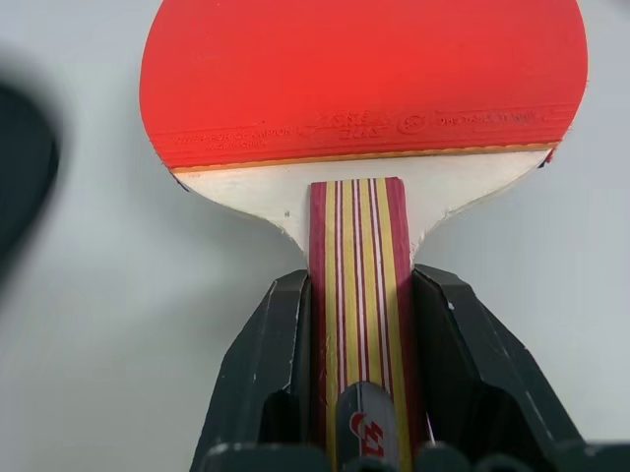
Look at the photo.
[request] What's the additional depth of the red-faced table tennis paddle seen at (364,79) compared with the spot at pixel (315,296)? Answer in meters. Digits only.
[reply] 0.026
[request] does the spot at pixel (356,289) sit closer to the lens than the spot at pixel (291,132) does
[reply] Yes.
[request] If I drew a straight line from the spot at pixel (288,214) to the red-faced table tennis paddle seen at (364,79), how long would it be? Answer in meters. Digits only.
[reply] 0.045
[request] does the spot at pixel (457,25) sit closer to the lens than the spot at pixel (17,259) does
[reply] Yes.
[request] What's the as-the-crow-flies distance from the spot at pixel (315,296) to the spot at pixel (356,289)? Answer in meters. Digits only.
[reply] 0.009
[request] What distance separates the spot at pixel (457,25) from the spot at pixel (291,132)? Answer in meters. Digits only.
[reply] 0.057
[request] how far is it the spot at pixel (17,259) to the spot at pixel (171,113)
Answer in meters. Digits only.
[reply] 0.100
